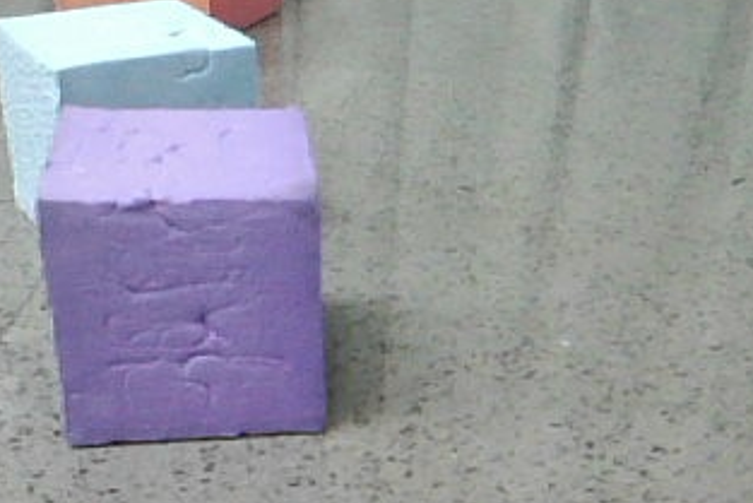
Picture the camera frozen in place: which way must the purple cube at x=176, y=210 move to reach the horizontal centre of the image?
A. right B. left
A
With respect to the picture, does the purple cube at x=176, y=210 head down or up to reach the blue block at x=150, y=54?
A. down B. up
B
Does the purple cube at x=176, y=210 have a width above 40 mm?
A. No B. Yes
B
